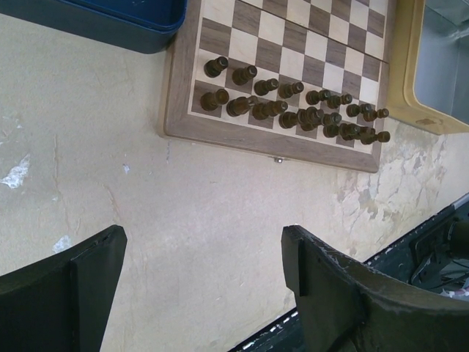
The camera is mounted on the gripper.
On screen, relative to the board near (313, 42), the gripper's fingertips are lower.
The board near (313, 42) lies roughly 29.2 cm from the fingertips.
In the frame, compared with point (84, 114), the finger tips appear lower.
